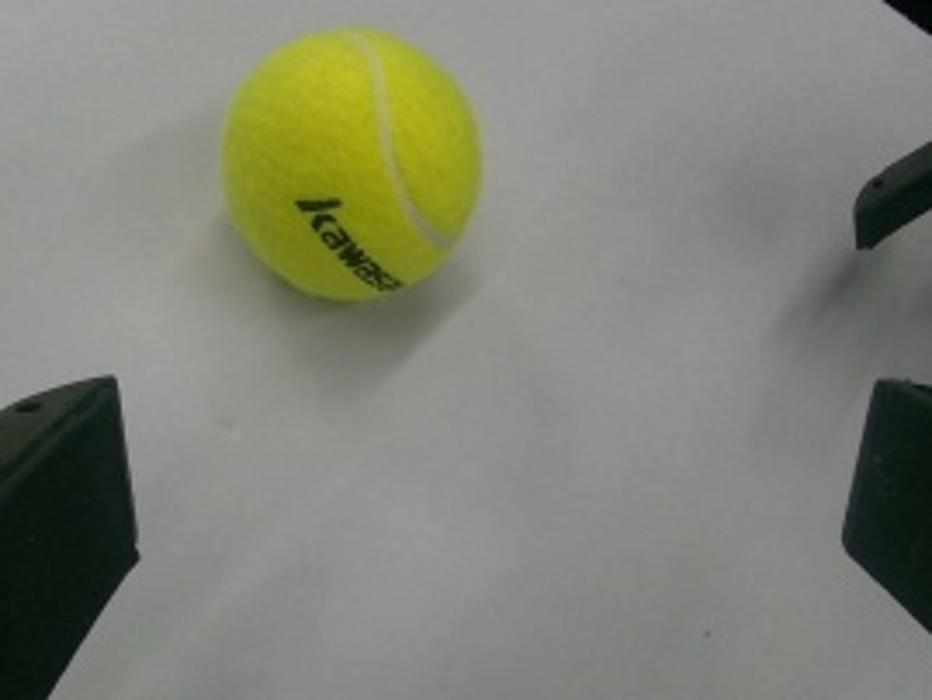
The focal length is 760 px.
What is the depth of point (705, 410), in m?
0.237
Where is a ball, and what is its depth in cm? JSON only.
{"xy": [351, 164], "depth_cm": 16.4}
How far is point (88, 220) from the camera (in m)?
0.205
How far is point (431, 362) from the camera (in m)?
0.216
